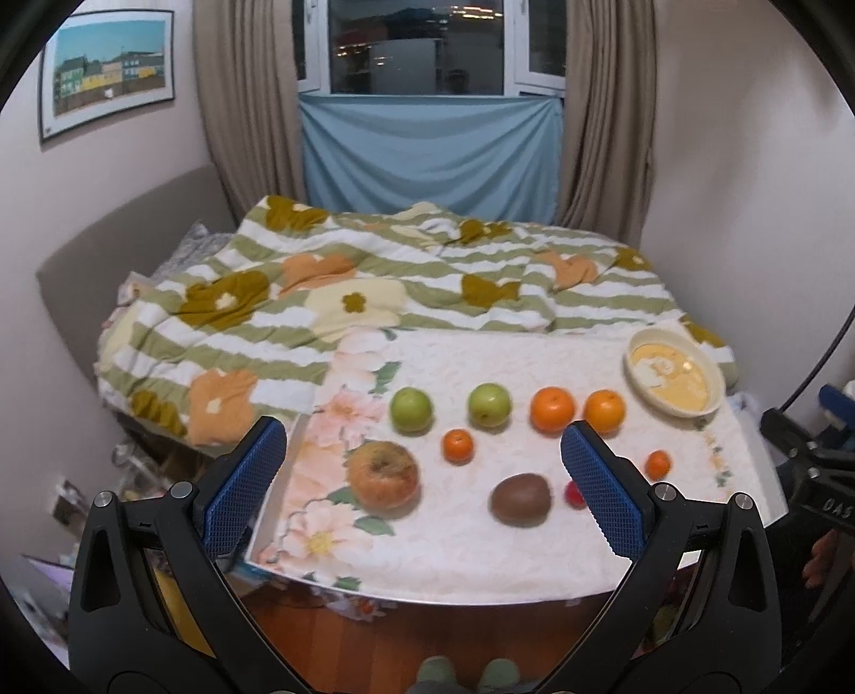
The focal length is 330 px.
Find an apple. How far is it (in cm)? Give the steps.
Pixel: (488, 403)
Edge pixels: (467, 405), (512, 405)
Size in pixels = 512 - 467 = 45 px
True size ≈ 5.2 cm
Depth = focal length · true size / size in pixels = 330 · 5.2 / 45 = 38.1 cm
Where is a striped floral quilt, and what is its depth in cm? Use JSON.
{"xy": [233, 340], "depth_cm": 79.6}
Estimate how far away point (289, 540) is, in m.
0.268
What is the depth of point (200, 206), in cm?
119.7
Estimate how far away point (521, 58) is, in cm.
111.5
